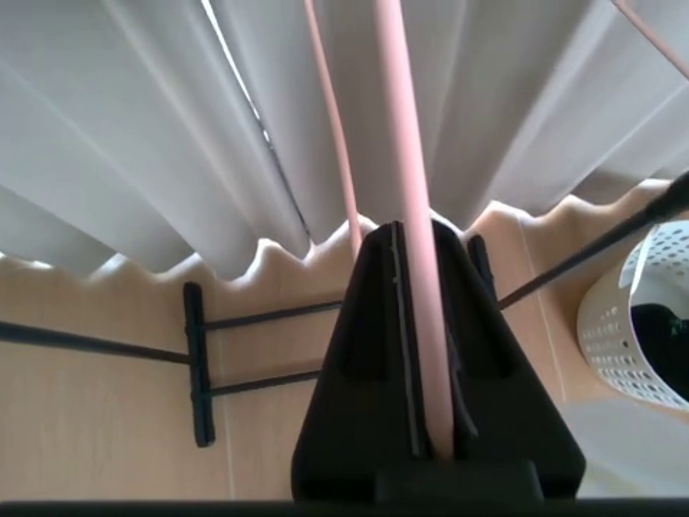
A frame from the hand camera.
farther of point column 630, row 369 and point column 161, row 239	point column 161, row 239
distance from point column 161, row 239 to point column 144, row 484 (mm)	567
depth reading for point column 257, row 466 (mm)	1095
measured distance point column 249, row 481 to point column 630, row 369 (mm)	866
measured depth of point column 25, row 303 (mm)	1237
